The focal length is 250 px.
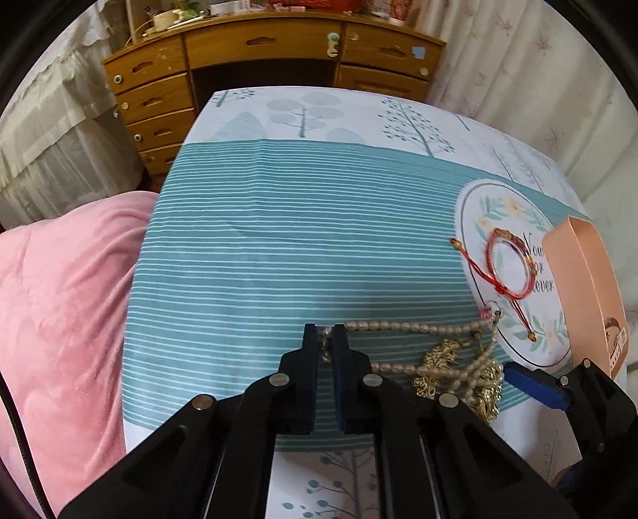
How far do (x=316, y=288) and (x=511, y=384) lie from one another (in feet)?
0.507

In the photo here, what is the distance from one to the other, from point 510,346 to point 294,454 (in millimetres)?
162

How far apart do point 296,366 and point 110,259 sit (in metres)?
0.355

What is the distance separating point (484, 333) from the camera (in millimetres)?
136

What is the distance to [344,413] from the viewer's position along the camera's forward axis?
0.221 ft

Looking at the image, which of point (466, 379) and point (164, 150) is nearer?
point (466, 379)

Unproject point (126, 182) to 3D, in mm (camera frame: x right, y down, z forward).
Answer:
(-871, -402, 814)

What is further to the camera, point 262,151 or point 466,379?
point 262,151

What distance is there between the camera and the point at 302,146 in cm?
19.2

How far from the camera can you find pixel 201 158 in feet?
0.590

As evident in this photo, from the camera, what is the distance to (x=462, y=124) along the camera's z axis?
0.844 ft

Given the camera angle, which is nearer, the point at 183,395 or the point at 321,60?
the point at 183,395

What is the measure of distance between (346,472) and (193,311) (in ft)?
0.408

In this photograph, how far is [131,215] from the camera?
0.305 meters

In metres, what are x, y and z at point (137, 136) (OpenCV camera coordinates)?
(-0.735, -0.550, 0.687)

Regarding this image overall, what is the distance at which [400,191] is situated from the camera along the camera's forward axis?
0.180 m

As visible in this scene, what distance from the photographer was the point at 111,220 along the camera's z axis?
0.282 m
